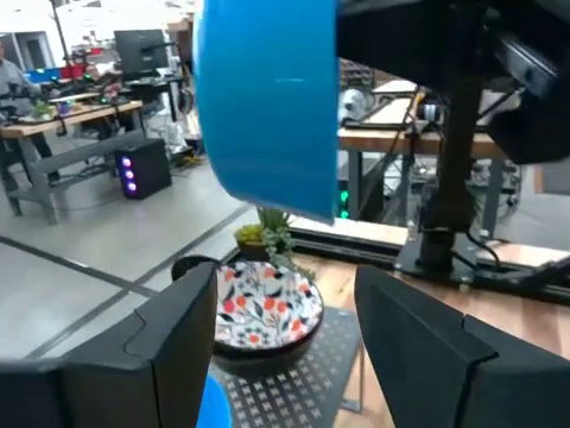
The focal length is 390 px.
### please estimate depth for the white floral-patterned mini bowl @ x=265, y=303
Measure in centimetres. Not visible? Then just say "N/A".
About 38.5 cm.

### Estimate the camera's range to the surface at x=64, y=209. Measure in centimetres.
About 362.3 cm.

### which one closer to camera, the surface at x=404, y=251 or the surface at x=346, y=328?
The surface at x=346, y=328.

